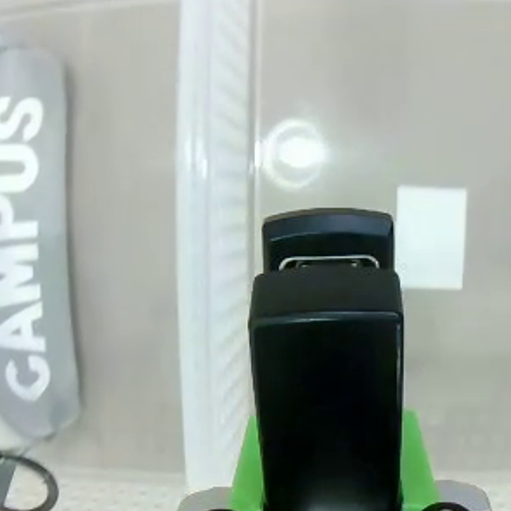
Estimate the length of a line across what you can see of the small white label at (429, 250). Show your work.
Actual size ≈ 5.2 cm
Edge pixels: (428, 289), (432, 187)
Size in the image = √((432 − 428)² + (289 − 187)²) = 102 px
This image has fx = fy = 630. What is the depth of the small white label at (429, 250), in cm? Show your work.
Distance from the camera = focal length × actual size / size in the image = 630 × 5.2 / 102 = 32.1 cm
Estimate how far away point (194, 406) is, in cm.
24.9
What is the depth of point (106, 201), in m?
0.315
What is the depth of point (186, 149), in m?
0.237
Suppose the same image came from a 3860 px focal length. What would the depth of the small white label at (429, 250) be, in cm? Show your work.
Distance from the camera = focal length × actual size / size in the image = 3860 × 5.2 / 102 = 196.8 cm
